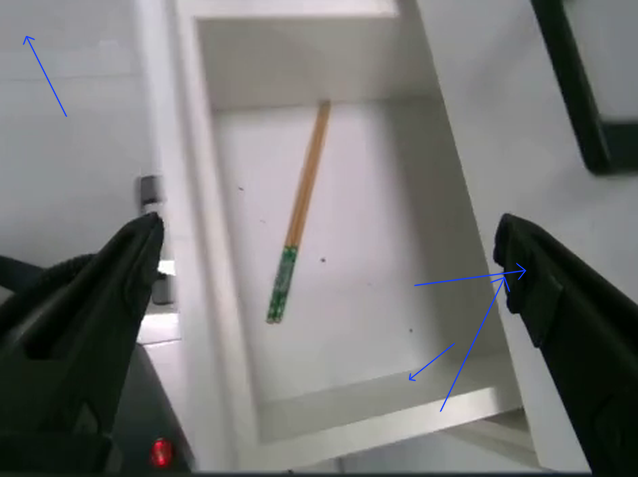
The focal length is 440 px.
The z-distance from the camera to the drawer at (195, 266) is 0.24 meters.
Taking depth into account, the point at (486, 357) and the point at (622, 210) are 0.26 meters apart.
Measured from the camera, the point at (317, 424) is 0.28 meters away.
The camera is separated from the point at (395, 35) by 0.37 meters.
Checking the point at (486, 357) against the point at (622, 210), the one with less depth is the point at (622, 210).
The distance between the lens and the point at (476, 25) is 0.25 meters.
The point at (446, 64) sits 0.28 meters from the camera.
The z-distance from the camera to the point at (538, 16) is 0.19 meters.
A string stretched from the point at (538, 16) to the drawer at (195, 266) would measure 0.20 meters.
